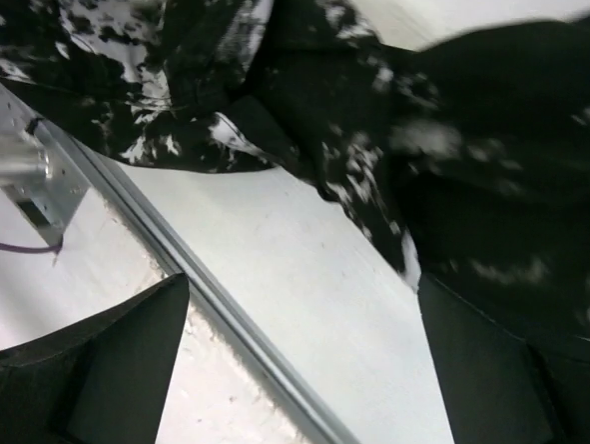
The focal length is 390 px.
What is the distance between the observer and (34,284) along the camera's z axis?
53.6cm

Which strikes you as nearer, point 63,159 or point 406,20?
point 406,20

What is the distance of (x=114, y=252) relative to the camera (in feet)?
1.51

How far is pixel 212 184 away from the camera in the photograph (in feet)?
1.28

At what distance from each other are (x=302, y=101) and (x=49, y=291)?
44.9 centimetres

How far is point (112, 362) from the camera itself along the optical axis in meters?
0.09

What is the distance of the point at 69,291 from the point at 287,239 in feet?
1.06

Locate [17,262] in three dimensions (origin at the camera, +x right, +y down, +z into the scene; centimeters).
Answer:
(-38.2, 5.6, 54.6)

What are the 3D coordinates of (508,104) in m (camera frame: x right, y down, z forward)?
(0.131, -0.072, 0.235)

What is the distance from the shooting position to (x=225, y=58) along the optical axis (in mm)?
279

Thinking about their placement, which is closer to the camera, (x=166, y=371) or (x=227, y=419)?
(x=166, y=371)

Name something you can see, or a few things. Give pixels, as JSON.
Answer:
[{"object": "trousers", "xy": [380, 108]}]

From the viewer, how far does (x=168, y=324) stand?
0.13 meters

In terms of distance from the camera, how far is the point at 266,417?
1.313 feet

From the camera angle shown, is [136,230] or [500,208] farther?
[136,230]

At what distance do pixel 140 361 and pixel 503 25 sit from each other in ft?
0.86

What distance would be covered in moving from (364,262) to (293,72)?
0.536ft

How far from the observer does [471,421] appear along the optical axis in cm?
10.0
